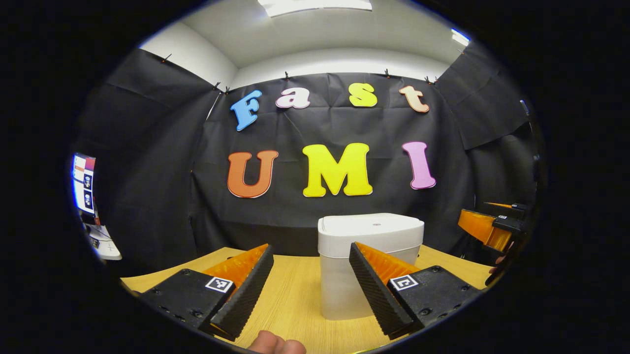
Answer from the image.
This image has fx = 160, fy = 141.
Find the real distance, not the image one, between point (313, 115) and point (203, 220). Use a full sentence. The real-world distance between point (313, 115) and point (203, 220) is approximately 0.922 m.
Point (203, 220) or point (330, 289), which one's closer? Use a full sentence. Between point (330, 289) and point (203, 220), the one that comes first in depth is point (330, 289).
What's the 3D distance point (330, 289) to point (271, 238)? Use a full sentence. Measured point to point, point (330, 289) and point (271, 238) are 0.546 m apart.
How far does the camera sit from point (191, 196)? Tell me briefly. Point (191, 196) is at a depth of 0.674 m.
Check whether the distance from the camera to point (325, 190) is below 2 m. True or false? True
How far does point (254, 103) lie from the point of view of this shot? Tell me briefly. The depth of point (254, 103) is 0.866 m.
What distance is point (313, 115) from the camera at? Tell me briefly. The picture puts point (313, 115) at a depth of 0.822 m.
